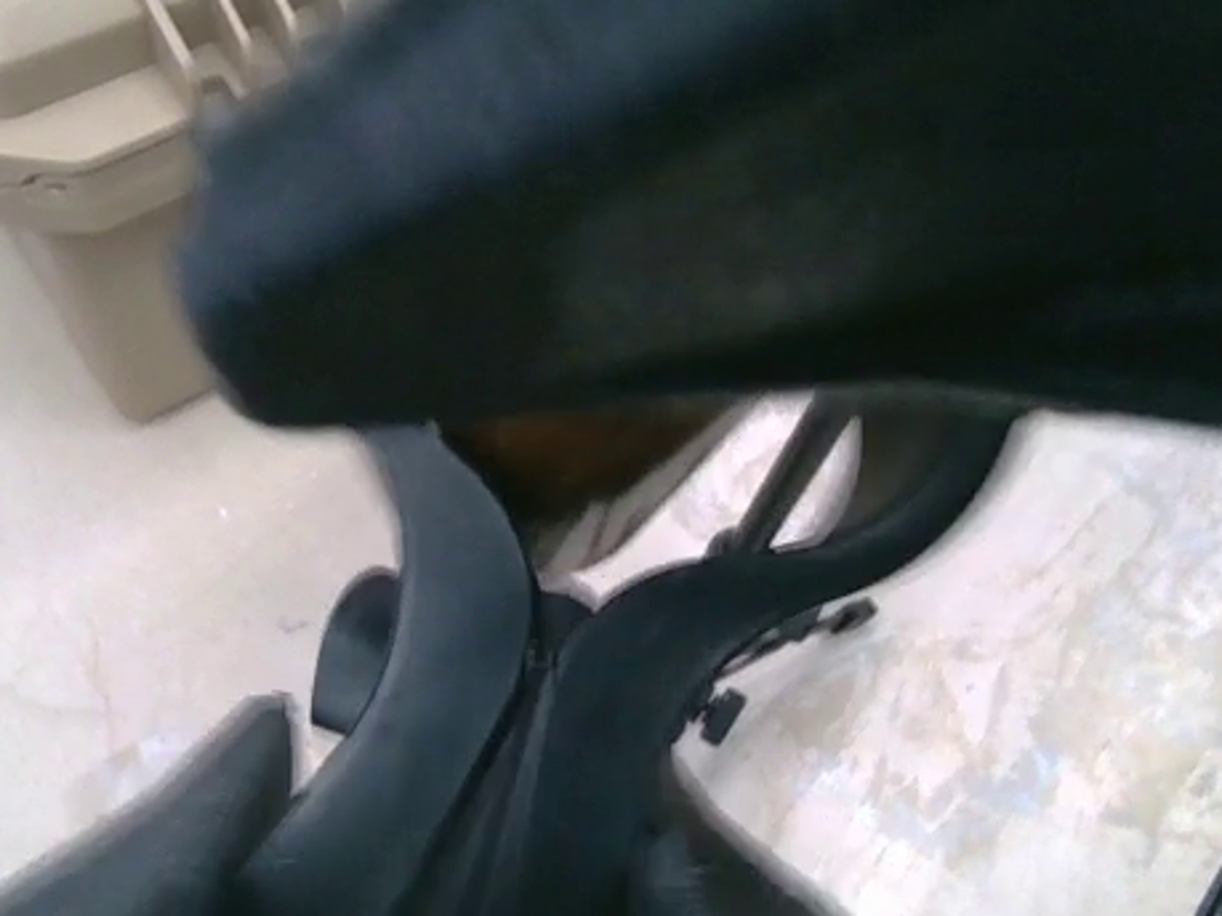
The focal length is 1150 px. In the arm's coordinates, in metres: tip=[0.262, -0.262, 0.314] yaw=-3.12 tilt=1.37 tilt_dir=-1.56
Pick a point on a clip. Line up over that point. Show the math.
Clip: at (499, 693)
Where the gripper would land: (451, 730)
Offset right in the picture ≈ 0.004 m
Offset up in the picture ≈ -0.013 m (as if seen from straight overhead; perspective puts the point's pixel above the landing spot)
Picture right, in the arm's axes = (cos(yaw), sin(yaw)) = (cos(-3.12), sin(-3.12)) = (-1.000, -0.022)
Picture up, in the arm's axes = (-sin(yaw), cos(yaw)) = (0.022, -1.000)
Move = offset right · picture right + offset up · picture up = 0.004 · (-1.000, -0.022) + (-0.013) · (0.022, -1.000) = (-0.004, 0.013) m
Target = tip + move = (0.262, -0.262) + (-0.004, 0.013) = (0.258, -0.249) m
Distance to move = √((-0.004)² + 0.013²) = 0.014 m
Already lined up (within 0.02 m)? 0.014 < 0.02, so yes
